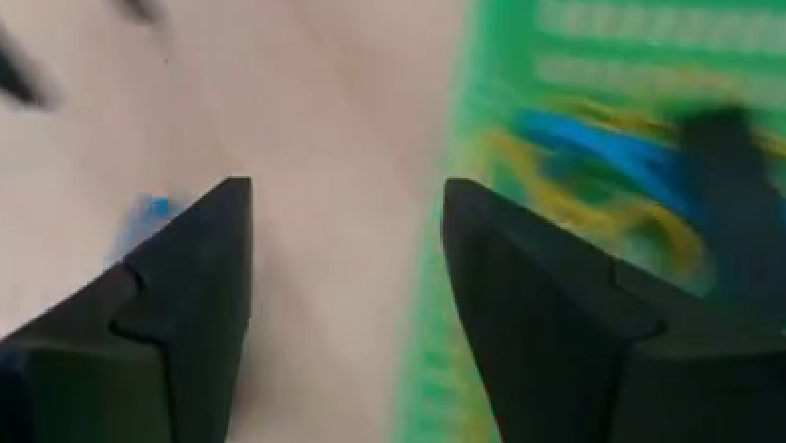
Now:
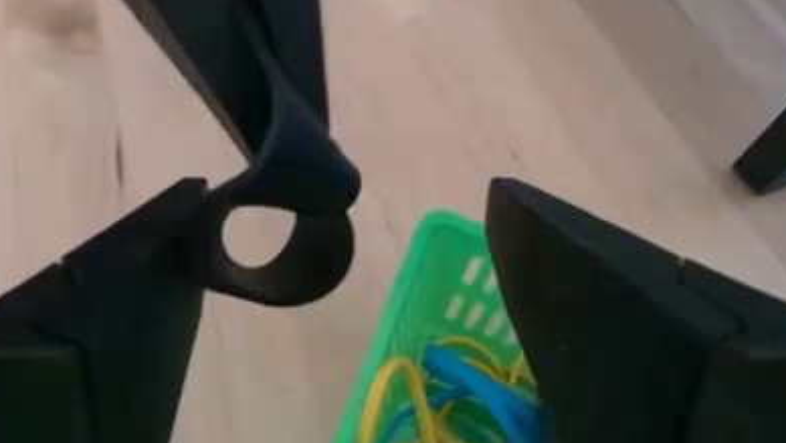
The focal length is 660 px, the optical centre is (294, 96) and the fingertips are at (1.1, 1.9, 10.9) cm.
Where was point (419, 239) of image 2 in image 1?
[485, 2]
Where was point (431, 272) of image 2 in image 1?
[507, 36]
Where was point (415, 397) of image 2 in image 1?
[522, 171]
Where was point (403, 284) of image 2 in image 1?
[472, 52]
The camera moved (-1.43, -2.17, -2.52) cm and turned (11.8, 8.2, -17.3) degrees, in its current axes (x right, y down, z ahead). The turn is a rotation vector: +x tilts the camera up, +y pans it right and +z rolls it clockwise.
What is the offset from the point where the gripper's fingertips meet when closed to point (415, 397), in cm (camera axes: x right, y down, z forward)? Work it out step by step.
In image 1: (522, 171)
Lens distortion: small
With the camera's turn undone = (522, 171) rotated by (-11.8, -8.2, 17.3) degrees = (378, 360)
Parallax in x = 378 − 415 = -37 px
Pixels from centre = 378 − 294 = 84 px
Depth = (focal length × move right − pixels from centre × move ahead) / parallax = (660 × (-1.43) − 84 × (-2.52)) / (-37) = (-943.8 − (-211.68)) / (-37) = -732.12 / (-37) = 19.8 cm
Right of the camera = (x − centre x) × depth / focal length = (415 − 294) × 19.8 / 660 = 3.6 cm
Down from the camera = (y − centre y) × depth / focal length = (397 − 96) × 19.8 / 660 = 9.0 cm
Offset = (right, down, depth) − fingertips = (3.6, 9.0, 19.8) − (1.1, 1.9, 10.9) = (2.5, 7.1, 8.9) cm
Between the fingers? no
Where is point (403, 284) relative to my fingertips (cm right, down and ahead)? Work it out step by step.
In image 1: (472, 52)
Lens distortion: small
With the camera's turn undone = (472, 52) rotated by (-11.8, -8.2, 17.3) degrees = (361, 227)
Parallax in y = 227 − 284 = -57 px
Pixels from centre = 227 − 96 = 131 px
Depth = (focal length × move down − pixels from centre × move ahead) / parallax = (660 × (-2.17) − 131 × (-2.52)) / (-57) = (-1432.2 − (-330.12)) / (-57) = -1102.08 / (-57) = 19.3 cm
Right of the camera = (x − centre x) × depth / focal length = (403 − 294) × 19.3 / 660 = 3.2 cm
Down from the camera = (y − centre y) × depth / focal length = (284 − 96) × 19.3 / 660 = 5.5 cm
Offset = (right, down, depth) − fingertips = (3.2, 5.5, 19.3) − (1.1, 1.9, 10.9) = (2.1, 3.6, 8.4) cm
Between the fingers? no
